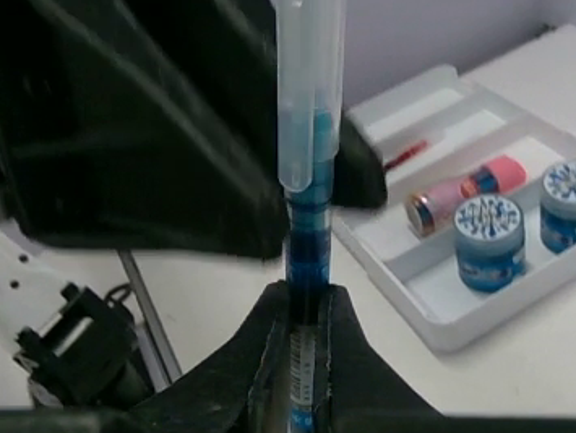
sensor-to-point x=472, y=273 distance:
58 cm
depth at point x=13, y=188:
16 cm
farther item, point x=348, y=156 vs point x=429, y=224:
Point x=429, y=224
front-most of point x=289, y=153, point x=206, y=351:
Point x=289, y=153
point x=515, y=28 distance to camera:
95 cm
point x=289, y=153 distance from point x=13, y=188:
8 cm
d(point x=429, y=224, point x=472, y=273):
8 cm
